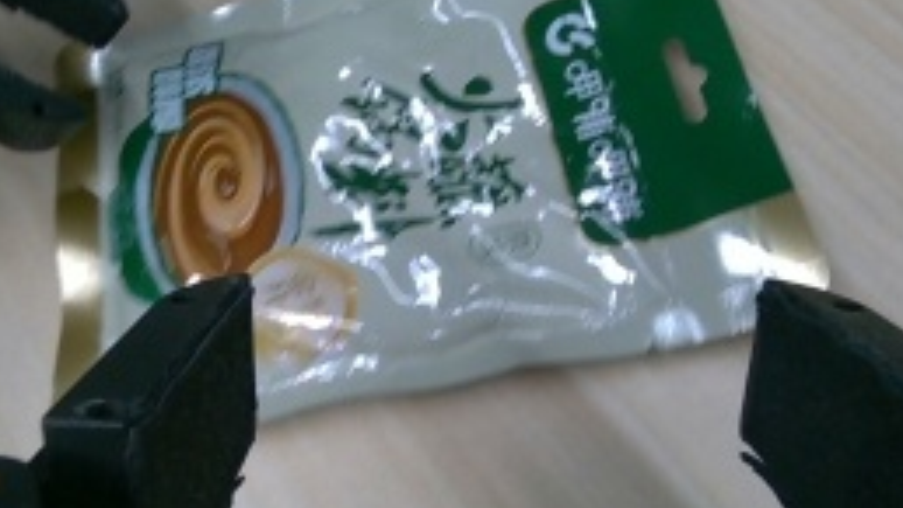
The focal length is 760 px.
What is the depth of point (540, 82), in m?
0.20
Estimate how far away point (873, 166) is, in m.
0.19
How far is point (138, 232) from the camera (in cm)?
19.8
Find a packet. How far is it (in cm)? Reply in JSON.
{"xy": [439, 180], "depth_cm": 19.1}
